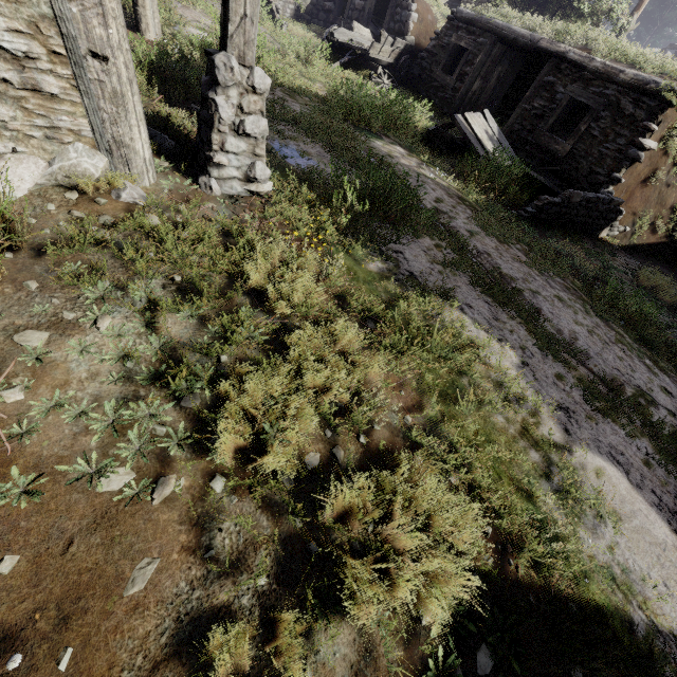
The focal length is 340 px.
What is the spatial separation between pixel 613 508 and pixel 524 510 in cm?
86

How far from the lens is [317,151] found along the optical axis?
5.57m

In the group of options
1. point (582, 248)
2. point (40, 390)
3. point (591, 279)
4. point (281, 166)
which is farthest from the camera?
point (582, 248)

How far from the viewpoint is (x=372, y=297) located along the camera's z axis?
3488 millimetres

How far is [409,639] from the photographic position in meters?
1.80

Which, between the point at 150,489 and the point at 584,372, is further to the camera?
the point at 584,372

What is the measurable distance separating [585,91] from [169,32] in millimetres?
9974

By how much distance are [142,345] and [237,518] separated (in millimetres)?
1324

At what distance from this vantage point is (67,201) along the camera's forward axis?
304cm

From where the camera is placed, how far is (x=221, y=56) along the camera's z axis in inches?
128

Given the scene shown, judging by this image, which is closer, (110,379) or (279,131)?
(110,379)

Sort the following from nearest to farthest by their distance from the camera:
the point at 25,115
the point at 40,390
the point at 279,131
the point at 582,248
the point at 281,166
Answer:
the point at 40,390 → the point at 25,115 → the point at 281,166 → the point at 279,131 → the point at 582,248

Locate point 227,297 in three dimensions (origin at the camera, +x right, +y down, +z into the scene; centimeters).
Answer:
(-95, -35, 290)

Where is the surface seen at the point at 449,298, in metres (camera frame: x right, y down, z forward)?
(1.26, -0.45, 3.85)

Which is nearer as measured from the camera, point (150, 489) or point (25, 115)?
point (150, 489)

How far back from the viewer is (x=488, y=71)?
1119 centimetres

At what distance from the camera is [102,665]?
4.58 ft

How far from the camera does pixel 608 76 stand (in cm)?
821

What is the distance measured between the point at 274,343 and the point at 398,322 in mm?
1252

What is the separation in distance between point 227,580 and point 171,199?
137 inches

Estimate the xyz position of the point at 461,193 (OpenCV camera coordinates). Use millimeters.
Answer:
(2482, -2929, 6816)

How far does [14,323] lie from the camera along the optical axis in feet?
7.21

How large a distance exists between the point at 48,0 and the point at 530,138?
11.2 m
